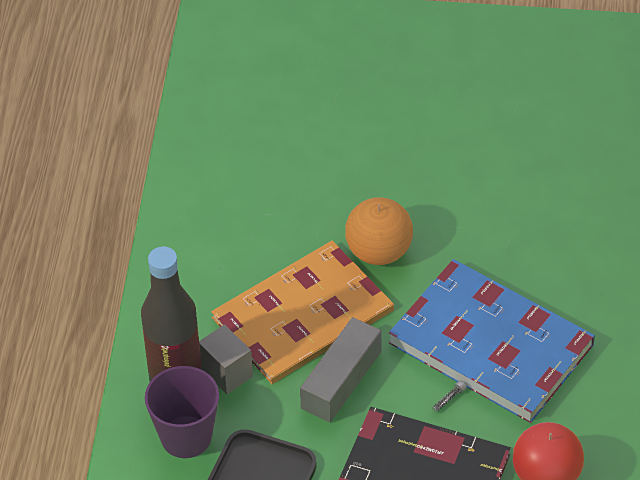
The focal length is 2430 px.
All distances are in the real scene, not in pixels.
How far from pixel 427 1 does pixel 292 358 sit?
599 mm

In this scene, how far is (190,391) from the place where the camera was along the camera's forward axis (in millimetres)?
2681

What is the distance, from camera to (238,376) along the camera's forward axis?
2.724 meters

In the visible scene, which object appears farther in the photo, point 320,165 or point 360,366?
point 320,165

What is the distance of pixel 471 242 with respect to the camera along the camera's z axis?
9.392ft

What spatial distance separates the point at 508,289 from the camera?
279.2cm

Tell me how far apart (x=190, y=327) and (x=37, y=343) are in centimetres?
98.1

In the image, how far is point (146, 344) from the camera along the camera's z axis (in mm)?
2655

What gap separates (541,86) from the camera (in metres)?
3.018

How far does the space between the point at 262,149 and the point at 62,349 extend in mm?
724

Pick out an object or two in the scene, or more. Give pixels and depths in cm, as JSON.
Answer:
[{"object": "bottle", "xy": [168, 317], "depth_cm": 260.4}, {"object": "book", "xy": [491, 340], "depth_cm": 274.6}]

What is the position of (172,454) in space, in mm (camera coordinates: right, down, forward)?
(-163, 237, 2678)

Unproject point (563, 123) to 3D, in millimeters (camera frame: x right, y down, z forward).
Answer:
(299, -143, 2979)

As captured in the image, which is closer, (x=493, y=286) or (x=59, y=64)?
(x=493, y=286)

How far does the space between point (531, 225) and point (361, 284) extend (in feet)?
0.735

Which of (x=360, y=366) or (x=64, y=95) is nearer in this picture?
(x=360, y=366)

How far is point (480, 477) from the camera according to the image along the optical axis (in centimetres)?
263.7

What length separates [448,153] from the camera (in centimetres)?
295.1
